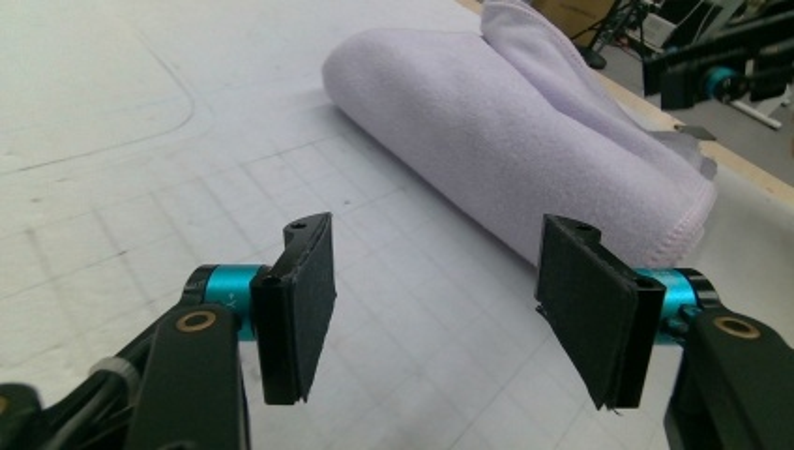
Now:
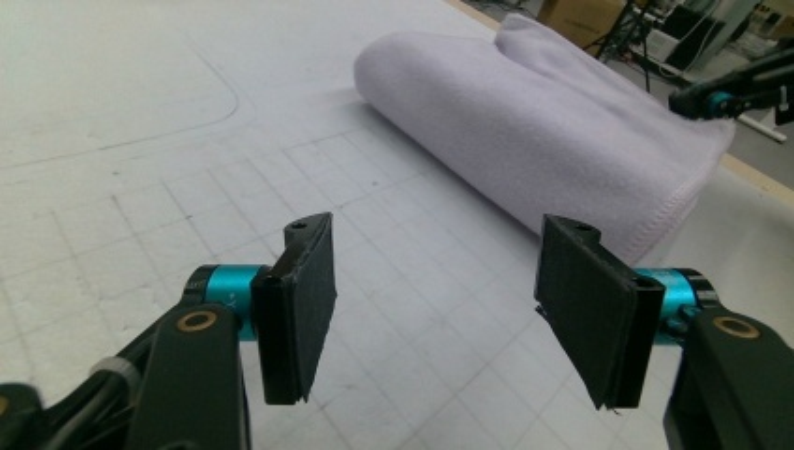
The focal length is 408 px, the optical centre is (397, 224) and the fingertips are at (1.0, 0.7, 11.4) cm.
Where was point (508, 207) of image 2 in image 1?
[495, 229]
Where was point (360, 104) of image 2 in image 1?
[334, 107]
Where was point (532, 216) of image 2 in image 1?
[523, 239]
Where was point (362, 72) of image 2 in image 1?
[330, 77]
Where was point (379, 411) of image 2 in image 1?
out of view
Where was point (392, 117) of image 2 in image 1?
[365, 126]
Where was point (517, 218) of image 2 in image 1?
[506, 242]
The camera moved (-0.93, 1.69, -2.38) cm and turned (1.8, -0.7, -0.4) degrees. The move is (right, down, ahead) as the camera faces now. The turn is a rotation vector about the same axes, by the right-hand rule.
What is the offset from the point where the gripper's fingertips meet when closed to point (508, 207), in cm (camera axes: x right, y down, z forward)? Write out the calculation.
Match in image 1: (495, 229)
Lens distortion: small
Corrected for the turn = (495, 229) rotated by (-1.8, 0.7, 0.4) degrees = (500, 243)
Parallax in y = 243 - 207 = 36 px
Pixels from centre = 243 - 224 = 19 px
Depth = (focal length · move down - pixels from centre · move ahead) / parallax = (408 · 1.69 - 19 · (-2.38)) / 36 = (689.52 - (-45.22)) / 36 = 734.74 / 36 = 20.4 cm
Right of the camera = (x - centre x) · depth / focal length = (508 - 397) · 20.4 / 408 = 5.5 cm
Down from the camera = (y - centre y) · depth / focal length = (207 - 224) · 20.4 / 408 = -0.8 cm
Offset = (right, down, depth) - fingertips = (5.5, -0.8, 20.4) - (1.0, 0.7, 11.4) = (4.5, -1.5, 9.0) cm
Between the fingers? no
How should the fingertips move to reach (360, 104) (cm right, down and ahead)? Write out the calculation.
Match in image 1: (334, 107)
Lens distortion: small
Corrected for the turn = (334, 107) rotated by (-1.8, 0.7, 0.4) degrees = (340, 121)
Parallax in x = 340 - 360 = -20 px
Pixels from centre = 340 - 397 = -57 px
Depth = (focal length · move right - pixels from centre · move ahead) / parallax = (408 · (-0.93) - (-57) · (-2.38)) / (-20) = (-379.44 - 135.66) / (-20) = -515.1 / (-20) = 25.8 cm
Right of the camera = (x - centre x) · depth / focal length = (360 - 397) · 25.8 / 408 = -2.3 cm
Down from the camera = (y - centre y) · depth / focal length = (104 - 224) · 25.8 / 408 = -7.6 cm
Offset = (right, down, depth) - fingertips = (-2.3, -7.6, 25.8) - (1.0, 0.7, 11.4) = (-3.3, -8.3, 14.4) cm
Between the fingers? no
